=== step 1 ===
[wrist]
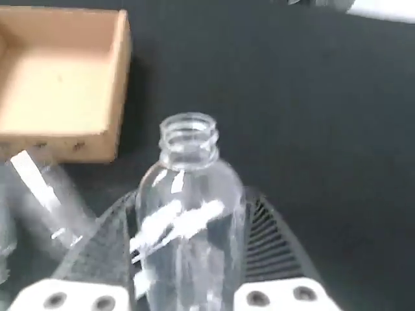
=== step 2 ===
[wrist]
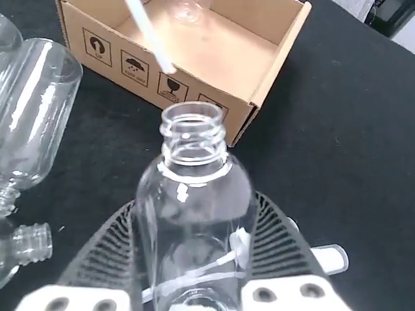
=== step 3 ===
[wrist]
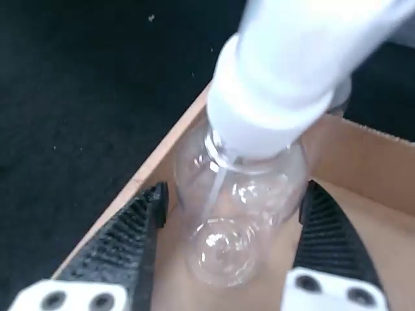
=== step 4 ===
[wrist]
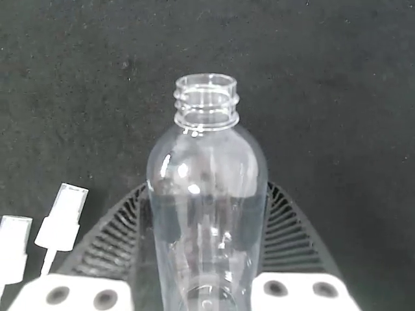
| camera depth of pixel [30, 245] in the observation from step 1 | 24.5 centimeters. |
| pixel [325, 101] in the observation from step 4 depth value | 20.7 centimeters. |
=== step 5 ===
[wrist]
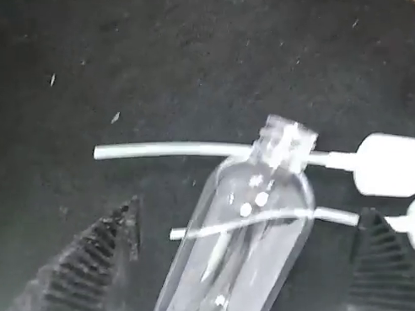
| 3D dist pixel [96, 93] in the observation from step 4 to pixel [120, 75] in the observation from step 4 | 2.2 centimeters. |
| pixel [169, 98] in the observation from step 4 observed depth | 21.6 centimeters. |
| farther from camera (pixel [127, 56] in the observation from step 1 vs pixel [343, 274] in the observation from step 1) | Pixel [127, 56] in the observation from step 1. |
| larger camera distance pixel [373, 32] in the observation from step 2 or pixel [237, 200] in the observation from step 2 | Pixel [373, 32] in the observation from step 2. |
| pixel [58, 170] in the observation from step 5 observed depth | 15.4 centimeters. |
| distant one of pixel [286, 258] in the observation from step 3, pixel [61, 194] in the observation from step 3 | Pixel [61, 194] in the observation from step 3. |
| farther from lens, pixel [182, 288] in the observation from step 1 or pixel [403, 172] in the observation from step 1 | Pixel [403, 172] in the observation from step 1. |
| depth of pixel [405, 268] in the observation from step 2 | 21.5 centimeters. |
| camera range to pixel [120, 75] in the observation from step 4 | 22.3 centimeters. |
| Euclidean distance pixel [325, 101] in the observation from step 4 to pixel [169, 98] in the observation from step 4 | 11.1 centimeters. |
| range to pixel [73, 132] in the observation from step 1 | 25.3 centimeters. |
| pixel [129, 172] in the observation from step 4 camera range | 20.7 centimeters. |
